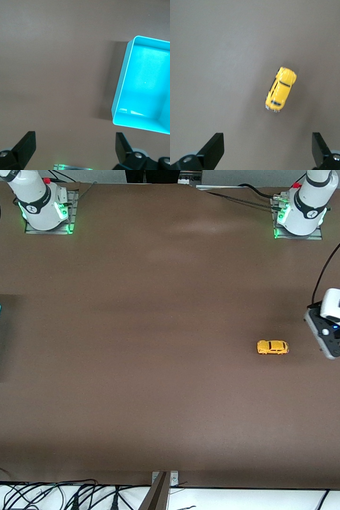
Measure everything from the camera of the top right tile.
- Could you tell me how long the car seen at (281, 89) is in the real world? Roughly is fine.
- 0.11 m
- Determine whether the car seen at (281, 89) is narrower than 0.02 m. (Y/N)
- N
